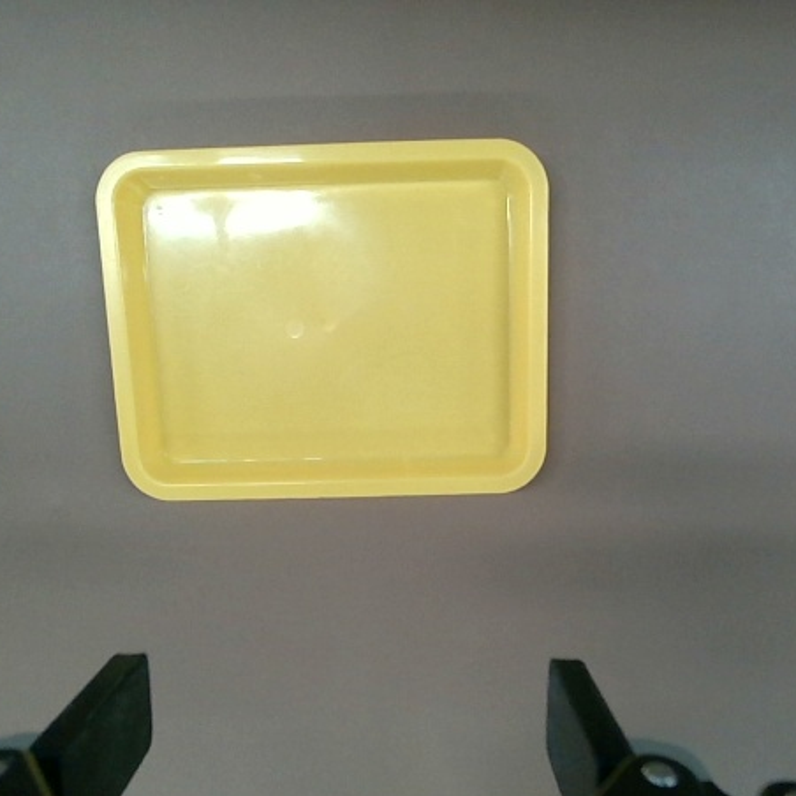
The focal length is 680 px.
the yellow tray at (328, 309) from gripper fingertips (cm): 41.0
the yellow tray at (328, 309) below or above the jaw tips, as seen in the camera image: above
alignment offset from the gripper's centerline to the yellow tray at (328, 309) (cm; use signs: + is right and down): [-4.3, -10.7]
